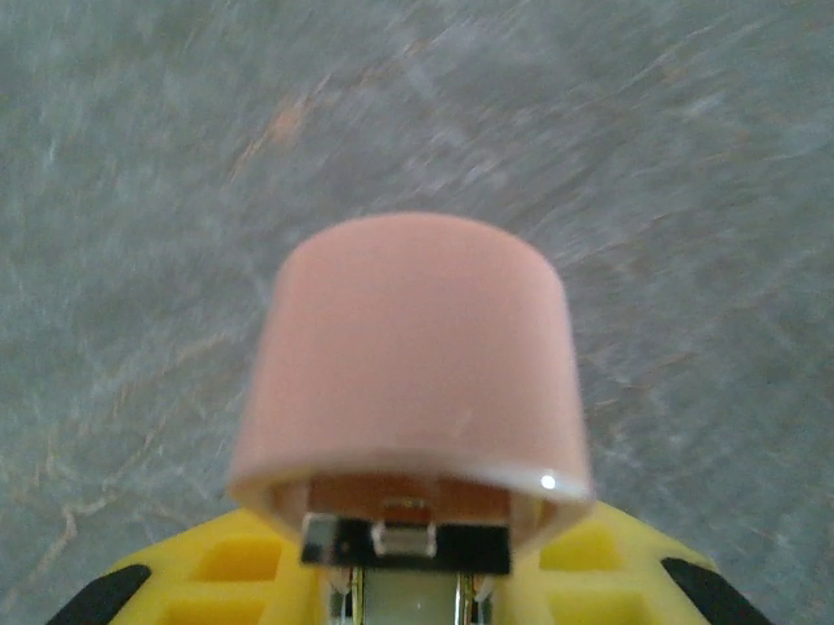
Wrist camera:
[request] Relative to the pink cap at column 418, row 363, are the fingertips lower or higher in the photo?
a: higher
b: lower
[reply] b
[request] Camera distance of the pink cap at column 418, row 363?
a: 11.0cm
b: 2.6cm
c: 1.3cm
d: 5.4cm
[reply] d
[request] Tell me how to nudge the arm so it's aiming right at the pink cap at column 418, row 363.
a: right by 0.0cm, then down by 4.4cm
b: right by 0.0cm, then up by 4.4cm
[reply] b
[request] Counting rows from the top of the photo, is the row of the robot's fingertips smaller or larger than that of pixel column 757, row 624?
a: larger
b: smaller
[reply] b
